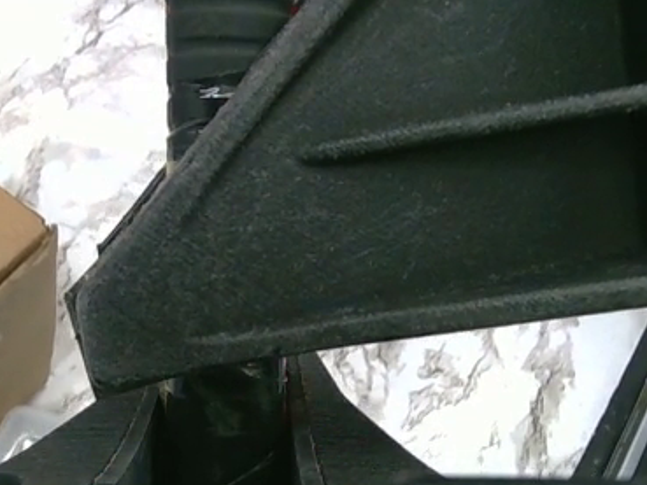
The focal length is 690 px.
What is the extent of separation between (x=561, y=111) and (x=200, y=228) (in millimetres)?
47

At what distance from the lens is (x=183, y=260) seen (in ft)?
0.279

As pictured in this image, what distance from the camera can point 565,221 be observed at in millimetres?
92

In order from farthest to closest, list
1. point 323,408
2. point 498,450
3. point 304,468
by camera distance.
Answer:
point 498,450, point 323,408, point 304,468

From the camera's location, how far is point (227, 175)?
0.085 metres

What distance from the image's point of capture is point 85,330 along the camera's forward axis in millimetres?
85

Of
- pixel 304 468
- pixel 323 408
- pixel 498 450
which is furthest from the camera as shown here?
pixel 498 450

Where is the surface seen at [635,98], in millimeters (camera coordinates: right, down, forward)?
(37, -17, 85)

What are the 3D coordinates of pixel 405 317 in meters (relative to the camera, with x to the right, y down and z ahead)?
(0.010, 0.009, 0.087)

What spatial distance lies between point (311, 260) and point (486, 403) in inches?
17.19

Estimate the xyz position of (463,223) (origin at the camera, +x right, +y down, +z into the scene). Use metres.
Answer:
(0.018, -0.002, 0.091)

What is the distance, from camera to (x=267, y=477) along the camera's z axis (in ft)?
0.245

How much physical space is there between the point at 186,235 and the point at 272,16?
0.031 metres

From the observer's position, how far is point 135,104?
0.500 meters

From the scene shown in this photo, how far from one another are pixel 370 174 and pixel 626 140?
0.108 ft

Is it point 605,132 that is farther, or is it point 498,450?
point 498,450

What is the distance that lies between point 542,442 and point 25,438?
0.348m

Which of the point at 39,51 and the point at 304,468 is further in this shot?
the point at 39,51

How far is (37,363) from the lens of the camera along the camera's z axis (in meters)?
0.332

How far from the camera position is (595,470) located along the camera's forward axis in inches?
19.76

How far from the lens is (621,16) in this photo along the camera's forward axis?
9.0 cm
